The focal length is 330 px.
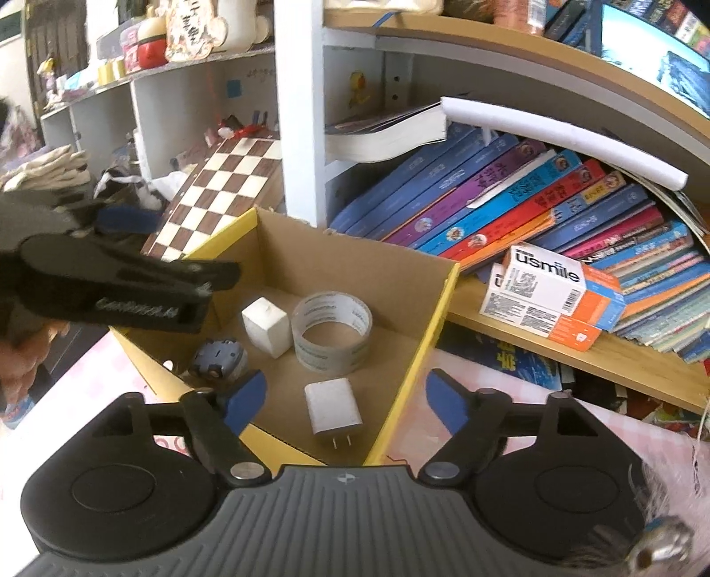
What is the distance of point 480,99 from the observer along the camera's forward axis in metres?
0.416

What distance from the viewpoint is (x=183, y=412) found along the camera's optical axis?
0.079 meters

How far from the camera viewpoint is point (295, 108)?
27.2 centimetres

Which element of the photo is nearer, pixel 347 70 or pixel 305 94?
pixel 305 94

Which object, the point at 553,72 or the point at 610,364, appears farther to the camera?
the point at 610,364

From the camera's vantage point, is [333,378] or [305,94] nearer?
[305,94]

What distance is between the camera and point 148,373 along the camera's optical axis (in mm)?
243

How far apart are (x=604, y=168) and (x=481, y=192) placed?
145mm

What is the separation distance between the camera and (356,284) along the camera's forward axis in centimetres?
36.4

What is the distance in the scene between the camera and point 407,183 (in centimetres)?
36.9

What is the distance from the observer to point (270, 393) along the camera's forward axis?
0.322 m

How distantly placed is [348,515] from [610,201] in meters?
0.374

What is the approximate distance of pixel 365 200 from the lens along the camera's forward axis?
409mm

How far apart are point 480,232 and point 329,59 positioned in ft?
0.860

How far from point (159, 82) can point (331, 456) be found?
2.226ft

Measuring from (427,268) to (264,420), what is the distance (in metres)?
0.215

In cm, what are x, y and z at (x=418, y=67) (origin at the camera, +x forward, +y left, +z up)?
(43.3, -12.1, 36.7)

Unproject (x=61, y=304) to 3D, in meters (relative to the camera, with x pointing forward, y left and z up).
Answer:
(0.087, 0.100, -0.003)

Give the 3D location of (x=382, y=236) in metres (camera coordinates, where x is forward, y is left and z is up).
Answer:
(0.425, -0.051, 0.076)

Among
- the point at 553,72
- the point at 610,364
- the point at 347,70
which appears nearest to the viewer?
the point at 553,72

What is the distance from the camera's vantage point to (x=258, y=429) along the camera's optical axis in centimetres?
17.1

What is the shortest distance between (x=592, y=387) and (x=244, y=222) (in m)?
0.545

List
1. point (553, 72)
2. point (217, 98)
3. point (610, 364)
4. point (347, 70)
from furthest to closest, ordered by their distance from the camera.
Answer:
point (217, 98) > point (347, 70) > point (610, 364) > point (553, 72)
